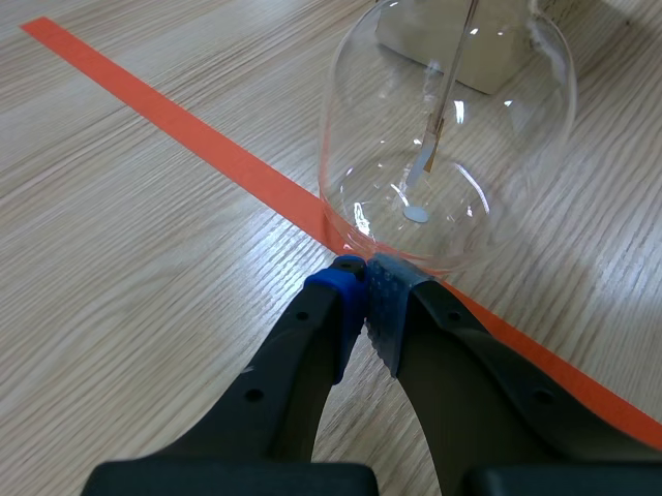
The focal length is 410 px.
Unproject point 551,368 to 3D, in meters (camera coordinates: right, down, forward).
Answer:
(0.086, 0.045, 0.161)

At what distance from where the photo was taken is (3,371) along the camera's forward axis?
0.155 m

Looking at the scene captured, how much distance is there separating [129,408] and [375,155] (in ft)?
0.542

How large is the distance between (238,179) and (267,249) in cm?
4.8

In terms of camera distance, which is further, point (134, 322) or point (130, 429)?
point (134, 322)

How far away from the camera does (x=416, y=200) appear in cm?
20.6

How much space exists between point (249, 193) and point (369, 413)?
0.120 m

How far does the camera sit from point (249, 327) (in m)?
0.168

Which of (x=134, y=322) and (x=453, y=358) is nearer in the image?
(x=453, y=358)

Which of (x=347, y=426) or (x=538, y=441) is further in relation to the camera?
(x=347, y=426)

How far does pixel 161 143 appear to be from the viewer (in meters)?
0.224

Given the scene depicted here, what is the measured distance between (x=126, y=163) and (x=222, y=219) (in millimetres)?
68

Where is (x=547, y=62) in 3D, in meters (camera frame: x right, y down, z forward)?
(0.145, -0.133, 0.274)

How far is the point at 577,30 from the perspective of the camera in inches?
11.74

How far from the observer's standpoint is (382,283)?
5.27 inches

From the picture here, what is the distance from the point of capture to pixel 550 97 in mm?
254

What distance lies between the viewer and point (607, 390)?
0.514 feet
